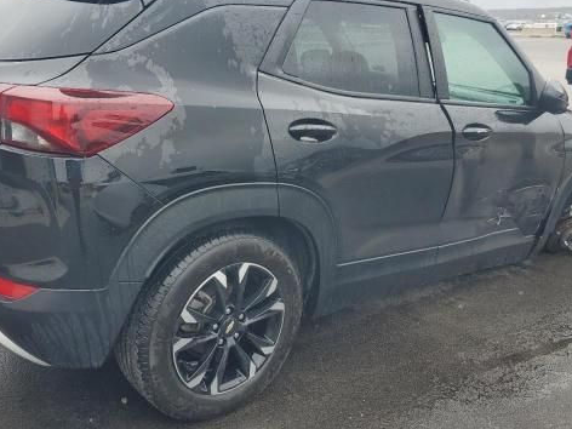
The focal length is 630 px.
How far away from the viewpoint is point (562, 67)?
2031cm

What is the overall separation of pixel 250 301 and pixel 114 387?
77cm

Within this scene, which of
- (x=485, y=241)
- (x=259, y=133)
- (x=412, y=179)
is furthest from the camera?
(x=485, y=241)

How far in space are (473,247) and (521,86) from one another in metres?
0.96

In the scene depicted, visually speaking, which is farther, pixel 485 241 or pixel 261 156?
pixel 485 241

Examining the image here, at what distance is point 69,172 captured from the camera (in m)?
1.99

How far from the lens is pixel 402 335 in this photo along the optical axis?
11.2ft

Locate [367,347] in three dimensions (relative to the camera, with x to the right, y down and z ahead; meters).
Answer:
(0.42, 0.68, 3.29)

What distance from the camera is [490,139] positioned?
3.29 meters

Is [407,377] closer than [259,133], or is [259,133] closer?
[259,133]

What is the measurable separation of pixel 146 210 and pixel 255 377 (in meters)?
0.96

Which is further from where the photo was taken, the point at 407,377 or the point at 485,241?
the point at 485,241

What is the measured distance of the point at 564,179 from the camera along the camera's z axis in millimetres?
3916

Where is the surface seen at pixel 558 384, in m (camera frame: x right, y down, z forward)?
(1.26, 0.79, 3.01)

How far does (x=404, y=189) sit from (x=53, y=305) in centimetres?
163

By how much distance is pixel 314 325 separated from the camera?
351cm

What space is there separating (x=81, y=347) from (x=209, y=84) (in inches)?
41.1

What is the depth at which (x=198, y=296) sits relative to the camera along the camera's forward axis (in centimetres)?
241

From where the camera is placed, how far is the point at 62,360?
223 cm

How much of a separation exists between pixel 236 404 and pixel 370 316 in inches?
47.2

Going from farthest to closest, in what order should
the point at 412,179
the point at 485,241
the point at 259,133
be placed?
the point at 485,241
the point at 412,179
the point at 259,133

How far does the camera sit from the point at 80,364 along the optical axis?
7.40 ft

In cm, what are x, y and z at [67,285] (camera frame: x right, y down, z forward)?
(-74, 24, 211)
